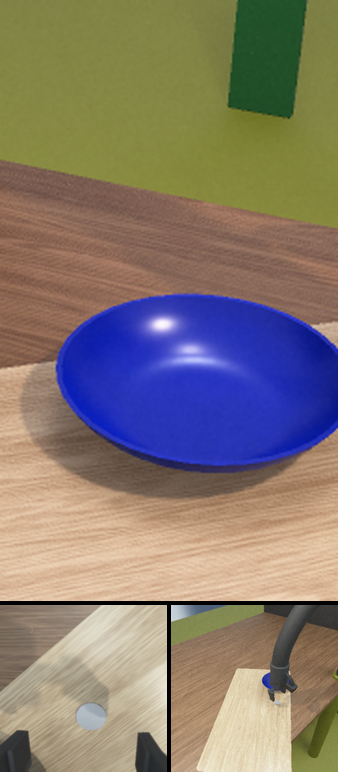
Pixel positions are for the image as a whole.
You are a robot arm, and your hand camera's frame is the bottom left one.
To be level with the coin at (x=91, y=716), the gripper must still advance 4 cm.
